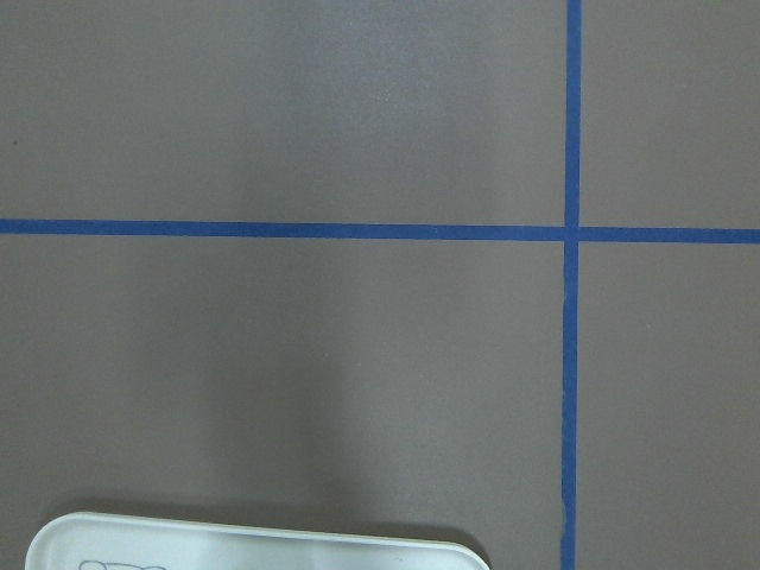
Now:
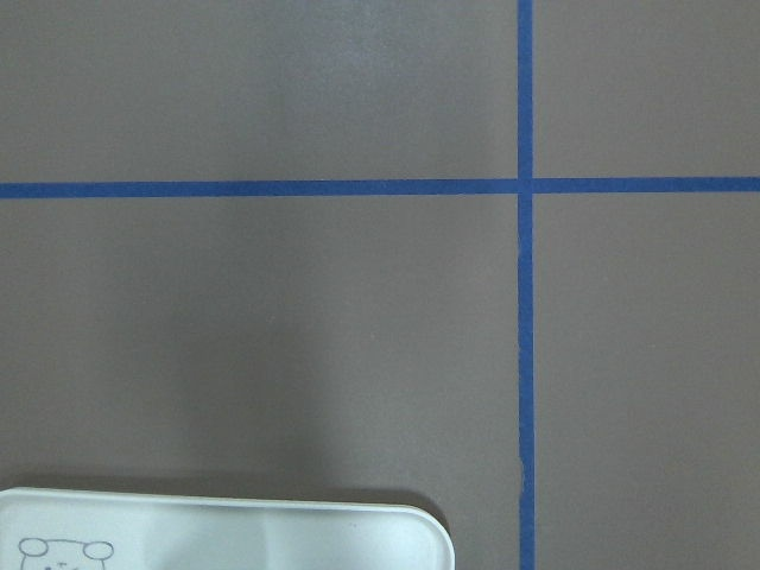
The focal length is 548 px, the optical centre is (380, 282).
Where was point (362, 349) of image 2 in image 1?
[410, 389]
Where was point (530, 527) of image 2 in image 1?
[570, 568]
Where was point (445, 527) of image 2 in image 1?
[488, 565]
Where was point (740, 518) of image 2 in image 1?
out of view
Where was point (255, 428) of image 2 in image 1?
[306, 462]
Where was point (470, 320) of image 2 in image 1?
[516, 363]
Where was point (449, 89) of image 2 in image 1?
[499, 140]
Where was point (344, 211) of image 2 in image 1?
[396, 256]
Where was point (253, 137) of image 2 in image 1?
[310, 183]
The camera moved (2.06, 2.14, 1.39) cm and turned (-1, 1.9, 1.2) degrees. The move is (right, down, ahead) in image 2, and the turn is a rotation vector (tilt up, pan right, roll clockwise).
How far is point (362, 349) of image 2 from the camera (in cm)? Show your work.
Match in image 1: (410, 389)
Lens distortion: small
Corrected for the turn = (410, 389) rotated by (1, -1.9, -1.2) degrees = (394, 379)
Disparity in x = 394 - 362 = 32 px
Pixels from centre = 394 - 380 = 14 px
Depth = (focal length * move right - pixels from centre * move ahead) / disparity = (548 * 2.06 - 14 * 1.39) / 32 = (1128.88 - 19.46) / 32 = 1109.42 / 32 = 34.7 cm
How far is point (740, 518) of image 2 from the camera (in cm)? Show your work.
Match in image 1: out of view, so can't triangulate
Depth by eye ~ 36.3 cm
